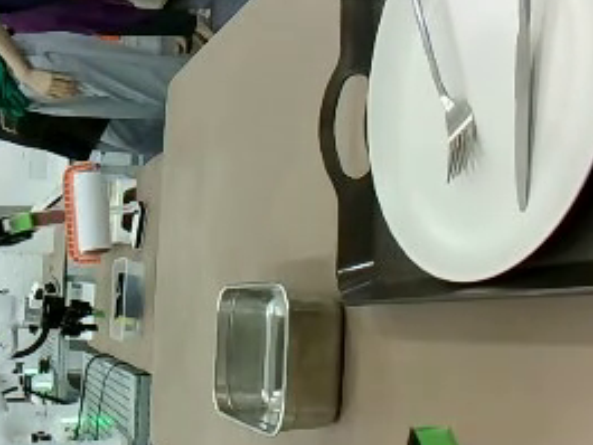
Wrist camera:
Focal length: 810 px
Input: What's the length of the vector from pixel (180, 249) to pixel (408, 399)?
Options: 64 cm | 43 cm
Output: 64 cm
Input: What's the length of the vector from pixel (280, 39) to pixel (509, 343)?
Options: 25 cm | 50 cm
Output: 50 cm
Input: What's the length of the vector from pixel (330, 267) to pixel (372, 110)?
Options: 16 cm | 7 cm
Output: 16 cm
